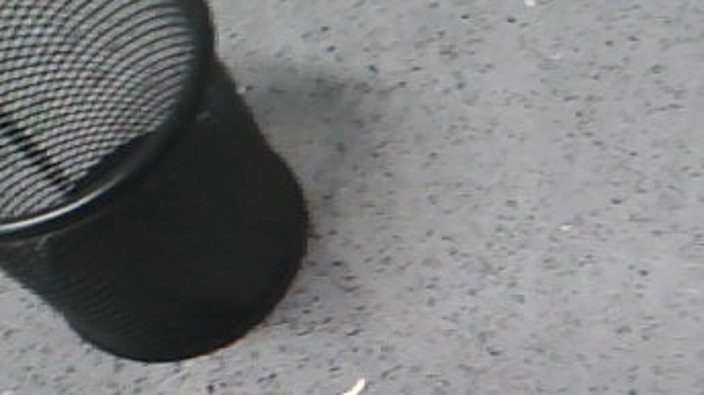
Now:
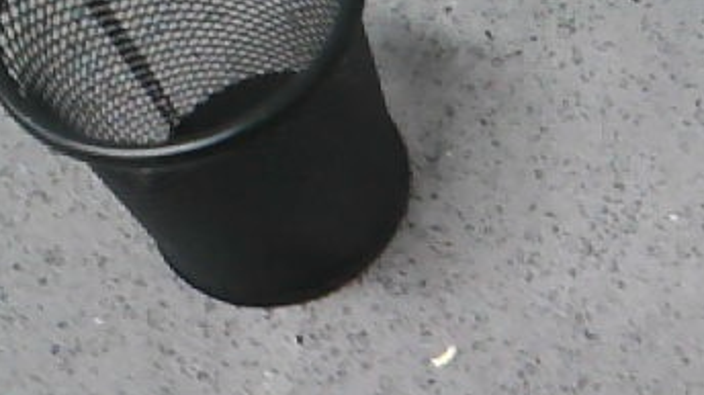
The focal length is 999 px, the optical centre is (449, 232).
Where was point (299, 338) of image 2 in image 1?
[210, 388]
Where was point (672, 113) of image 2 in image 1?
[555, 126]
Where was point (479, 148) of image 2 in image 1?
[373, 180]
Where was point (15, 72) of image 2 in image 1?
out of view
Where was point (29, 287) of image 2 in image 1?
out of view
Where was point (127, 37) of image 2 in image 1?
[4, 111]
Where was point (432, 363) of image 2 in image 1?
out of view
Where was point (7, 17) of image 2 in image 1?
out of view
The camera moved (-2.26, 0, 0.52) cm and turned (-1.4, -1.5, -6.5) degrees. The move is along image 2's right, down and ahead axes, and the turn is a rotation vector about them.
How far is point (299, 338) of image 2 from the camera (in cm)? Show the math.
Same point in image 1: (210, 388)
Lens distortion: small
Without the rotation = (210, 388) rotated by (1.4, 1.5, 6.5) degrees = (224, 336)
Shift in x = 224 - 299 = -75 px
Pixels from centre = 224 - 449 = -225 px
Depth = (focal length * move right - pixels from centre * move ahead) / shift = (999 * (-2.26) - (-225) * 0.52) / (-75) = (-2257.74 - (-117)) / (-75) = -2140.74 / (-75) = 28.5 cm
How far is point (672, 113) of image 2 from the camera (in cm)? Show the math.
Same point in image 1: (555, 126)
Lens distortion: small
Without the rotation = (555, 126) rotated by (1.4, 1.5, 6.5) degrees = (595, 115)
Shift in x = 595 - 672 = -77 px
Pixels from centre = 595 - 449 = 146 px
Depth = (focal length * move right - pixels from centre * move ahead) / shift = (999 * (-2.26) - 146 * 0.52) / (-77) = (-2257.74 - 75.92) / (-77) = -2333.66 / (-77) = 30.3 cm
